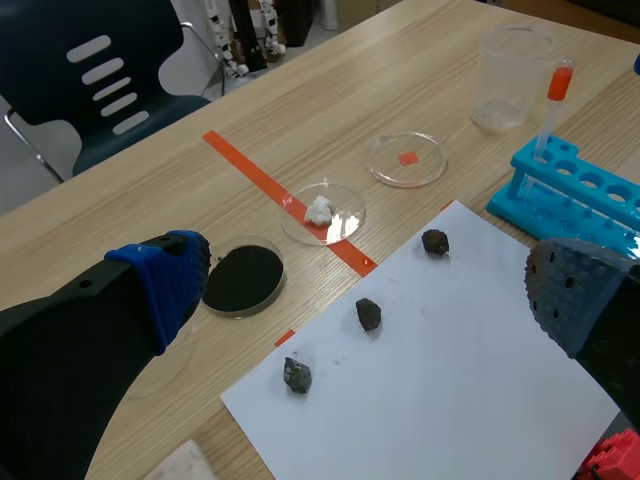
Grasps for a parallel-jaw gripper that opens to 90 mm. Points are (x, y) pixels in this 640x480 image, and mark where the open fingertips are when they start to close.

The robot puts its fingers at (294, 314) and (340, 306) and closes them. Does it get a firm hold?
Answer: No

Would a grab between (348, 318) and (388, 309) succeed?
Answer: Yes

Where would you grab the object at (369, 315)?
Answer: [[345, 319], [392, 311]]

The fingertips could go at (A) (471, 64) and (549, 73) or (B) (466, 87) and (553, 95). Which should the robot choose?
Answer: A

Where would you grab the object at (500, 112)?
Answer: [[469, 67], [550, 76]]

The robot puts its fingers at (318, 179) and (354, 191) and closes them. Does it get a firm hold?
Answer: No

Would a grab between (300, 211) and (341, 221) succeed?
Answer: Yes

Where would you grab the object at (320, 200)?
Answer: [[302, 209], [341, 219]]

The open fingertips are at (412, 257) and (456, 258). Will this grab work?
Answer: No

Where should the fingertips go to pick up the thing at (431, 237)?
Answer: [[413, 244], [456, 248]]

